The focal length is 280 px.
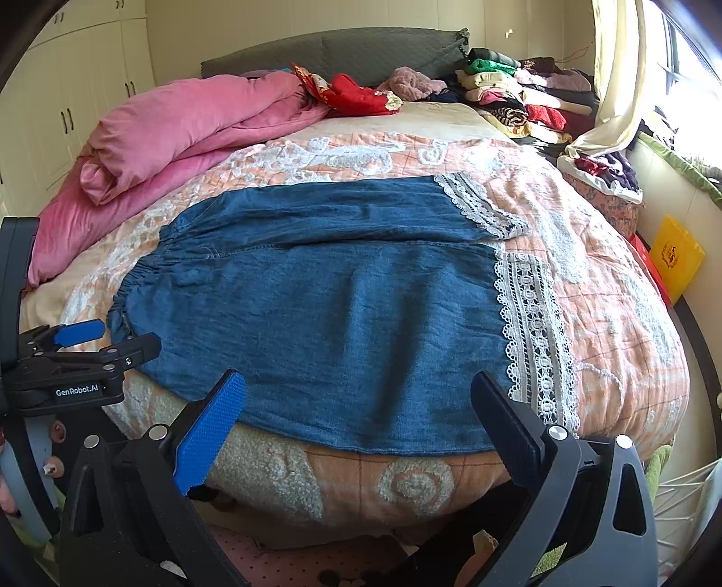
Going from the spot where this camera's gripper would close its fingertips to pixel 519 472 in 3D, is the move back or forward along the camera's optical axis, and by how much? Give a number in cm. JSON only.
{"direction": "back", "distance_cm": 6.7}

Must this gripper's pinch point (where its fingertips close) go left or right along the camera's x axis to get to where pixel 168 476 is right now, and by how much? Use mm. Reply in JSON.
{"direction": "left", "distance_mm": 48}

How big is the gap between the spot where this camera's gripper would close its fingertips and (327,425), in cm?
8.3

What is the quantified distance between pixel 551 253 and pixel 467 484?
0.905ft

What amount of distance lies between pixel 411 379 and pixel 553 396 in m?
0.12

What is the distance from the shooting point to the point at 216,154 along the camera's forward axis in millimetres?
650

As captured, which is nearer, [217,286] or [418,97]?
[217,286]

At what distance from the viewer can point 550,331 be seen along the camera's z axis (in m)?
0.21

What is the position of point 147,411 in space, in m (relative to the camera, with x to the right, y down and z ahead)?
(-0.215, 0.115, 0.204)

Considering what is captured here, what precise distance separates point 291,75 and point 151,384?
1.25 m

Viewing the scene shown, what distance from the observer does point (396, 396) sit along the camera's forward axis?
19.2 cm

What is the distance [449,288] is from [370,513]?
0.21 m

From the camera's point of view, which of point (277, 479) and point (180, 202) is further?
point (180, 202)

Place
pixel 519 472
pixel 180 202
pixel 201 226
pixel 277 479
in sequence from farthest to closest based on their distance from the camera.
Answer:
pixel 180 202 → pixel 201 226 → pixel 277 479 → pixel 519 472

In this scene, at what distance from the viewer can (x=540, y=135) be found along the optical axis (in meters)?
1.17

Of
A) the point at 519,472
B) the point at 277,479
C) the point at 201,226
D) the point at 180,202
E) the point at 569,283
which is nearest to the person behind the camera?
the point at 519,472

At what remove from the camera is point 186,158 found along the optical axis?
57.2cm

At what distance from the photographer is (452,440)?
0.17 meters

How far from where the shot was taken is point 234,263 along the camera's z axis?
0.932ft

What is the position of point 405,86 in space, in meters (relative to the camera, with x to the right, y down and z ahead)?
(0.281, -1.264, 1.289)

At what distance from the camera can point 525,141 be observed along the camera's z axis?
1.23 m

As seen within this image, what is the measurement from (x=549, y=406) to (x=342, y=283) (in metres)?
0.21

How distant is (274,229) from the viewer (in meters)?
0.33

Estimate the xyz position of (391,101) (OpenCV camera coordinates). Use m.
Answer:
(0.135, -0.823, 0.945)

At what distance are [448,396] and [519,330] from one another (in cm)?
9.2

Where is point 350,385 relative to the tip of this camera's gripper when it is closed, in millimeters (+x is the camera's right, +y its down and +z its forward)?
(-7, 29, 72)

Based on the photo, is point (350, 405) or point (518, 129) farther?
point (518, 129)
